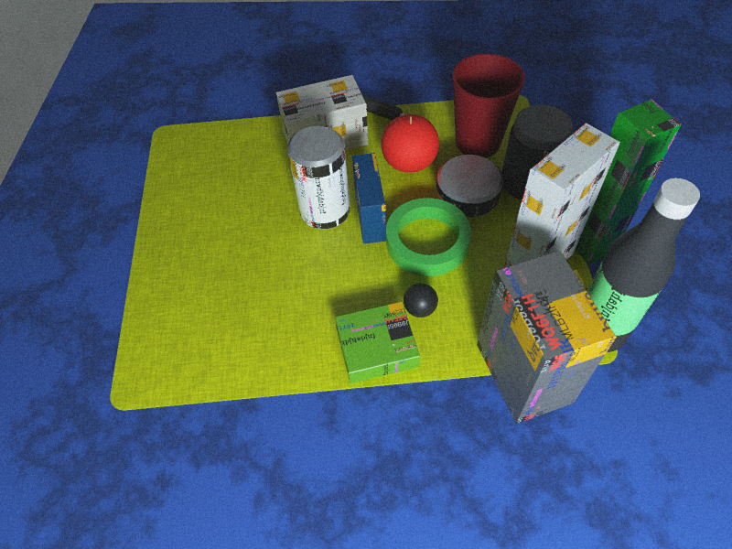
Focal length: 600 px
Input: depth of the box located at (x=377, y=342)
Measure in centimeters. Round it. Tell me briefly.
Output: Approximately 65 centimetres.
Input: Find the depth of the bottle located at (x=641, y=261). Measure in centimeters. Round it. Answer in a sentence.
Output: I'd say 54 centimetres.
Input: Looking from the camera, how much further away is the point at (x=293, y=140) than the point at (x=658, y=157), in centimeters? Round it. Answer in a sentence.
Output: It's 10 centimetres farther away.
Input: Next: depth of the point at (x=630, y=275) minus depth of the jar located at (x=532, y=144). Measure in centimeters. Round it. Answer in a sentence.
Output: My estimate is -16 centimetres.
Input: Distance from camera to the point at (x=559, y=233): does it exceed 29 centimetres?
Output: Yes.
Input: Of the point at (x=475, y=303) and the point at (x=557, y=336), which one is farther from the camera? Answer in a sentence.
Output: The point at (x=475, y=303) is the more distant one.
